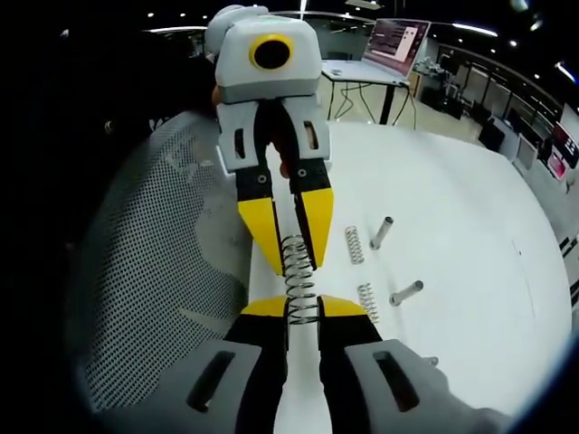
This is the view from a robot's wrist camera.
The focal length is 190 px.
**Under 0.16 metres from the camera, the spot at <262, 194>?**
Yes

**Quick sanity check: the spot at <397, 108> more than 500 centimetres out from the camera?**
No

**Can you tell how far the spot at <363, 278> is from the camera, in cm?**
The spot at <363, 278> lies at roughly 22.3 centimetres from the camera.

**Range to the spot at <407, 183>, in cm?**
The spot at <407, 183> has a depth from the camera of 33.8 centimetres.

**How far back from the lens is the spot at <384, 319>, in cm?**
The depth of the spot at <384, 319> is 18.5 centimetres.

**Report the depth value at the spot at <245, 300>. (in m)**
Seen from the camera, the spot at <245, 300> lies at a depth of 0.241 metres.

